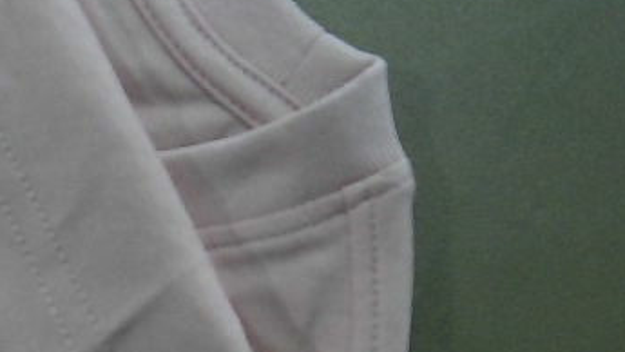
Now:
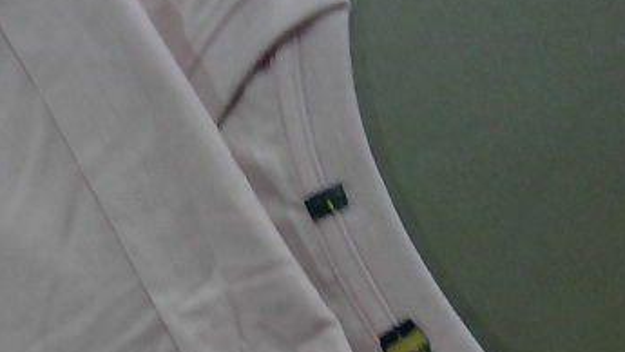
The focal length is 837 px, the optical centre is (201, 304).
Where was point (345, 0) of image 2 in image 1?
out of view
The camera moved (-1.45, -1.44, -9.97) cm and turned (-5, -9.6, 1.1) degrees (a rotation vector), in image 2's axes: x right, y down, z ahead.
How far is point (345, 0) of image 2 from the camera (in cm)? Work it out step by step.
Same point in image 1: out of view, so can't triangulate
Estimated depth ≈ 25.3 cm
